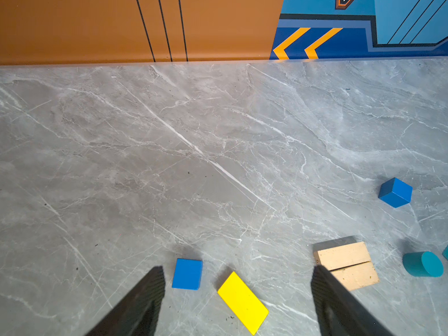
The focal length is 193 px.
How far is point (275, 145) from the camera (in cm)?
35.6
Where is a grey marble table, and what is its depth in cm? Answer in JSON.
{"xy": [178, 148], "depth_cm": 33.2}
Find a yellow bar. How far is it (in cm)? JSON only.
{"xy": [243, 302], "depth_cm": 23.4}
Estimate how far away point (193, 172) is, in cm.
31.6
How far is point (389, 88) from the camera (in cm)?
45.9
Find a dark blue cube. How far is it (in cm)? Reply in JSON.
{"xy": [187, 273], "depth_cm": 22.8}
